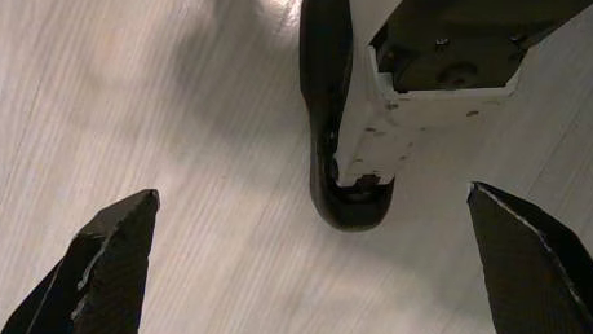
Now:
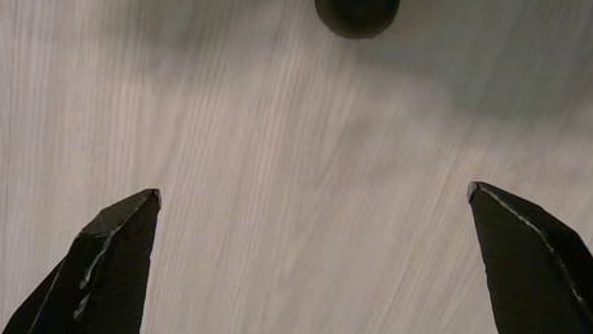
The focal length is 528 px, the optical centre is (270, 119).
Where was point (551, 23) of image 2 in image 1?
hidden
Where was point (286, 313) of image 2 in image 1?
out of view
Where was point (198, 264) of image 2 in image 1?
out of view
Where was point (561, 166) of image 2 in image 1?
out of view
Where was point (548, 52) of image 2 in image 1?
hidden
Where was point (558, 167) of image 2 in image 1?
out of view
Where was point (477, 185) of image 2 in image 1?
on the gripper
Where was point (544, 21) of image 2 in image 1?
hidden
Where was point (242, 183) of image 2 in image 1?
out of view
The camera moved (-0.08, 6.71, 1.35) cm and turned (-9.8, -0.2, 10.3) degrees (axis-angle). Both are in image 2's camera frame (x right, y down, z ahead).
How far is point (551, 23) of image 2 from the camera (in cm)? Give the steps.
Same point in image 1: hidden, so can't triangulate
Depth: about 44.9 cm
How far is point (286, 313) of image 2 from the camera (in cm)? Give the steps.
Same point in image 1: out of view, so can't triangulate
Depth: about 58.6 cm
